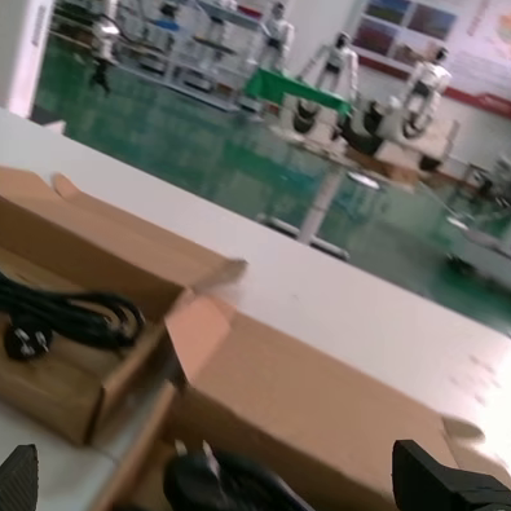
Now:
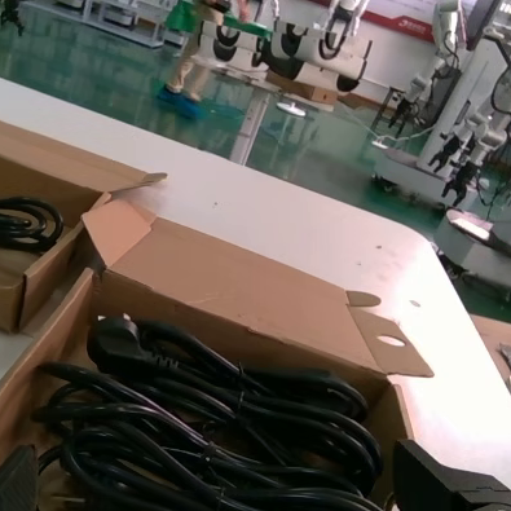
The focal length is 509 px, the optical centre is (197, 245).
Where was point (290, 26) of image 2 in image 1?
[372, 104]
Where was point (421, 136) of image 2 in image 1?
[504, 218]
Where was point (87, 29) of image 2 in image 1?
[167, 91]
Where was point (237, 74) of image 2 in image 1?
[315, 148]
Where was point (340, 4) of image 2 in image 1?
[420, 79]
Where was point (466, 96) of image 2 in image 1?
out of view
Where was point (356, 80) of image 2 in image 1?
[438, 161]
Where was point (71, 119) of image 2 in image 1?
[153, 194]
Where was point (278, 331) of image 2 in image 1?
[375, 478]
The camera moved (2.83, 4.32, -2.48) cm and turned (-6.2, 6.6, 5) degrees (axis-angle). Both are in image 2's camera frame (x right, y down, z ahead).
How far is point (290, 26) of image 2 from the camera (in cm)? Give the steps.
Match in image 1: (372, 104)
Lens distortion: small
Corrected for the turn = (372, 104) rotated by (6.2, -6.6, -5) degrees = (299, 36)
Parallax in y = 36 - 26 = 10 px
Pixels from centre = 36 - 245 = -209 px
Depth = (focal length × move down - pixels from centre × move ahead) / parallax = (509 × 4.32 - (-209) × (-2.48)) / 10 = (2198.88 - 518.32) / 10 = 1680.56 / 10 = 168.1 cm
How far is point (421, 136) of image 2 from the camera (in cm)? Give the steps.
Match in image 1: (504, 218)
Lens distortion: small
Corrected for the turn = (504, 218) rotated by (6.2, -6.6, -5) degrees = (427, 142)
Parallax in x = 427 - 421 = 6 px, too small to triangulate
Depth ≈ 310.1 cm
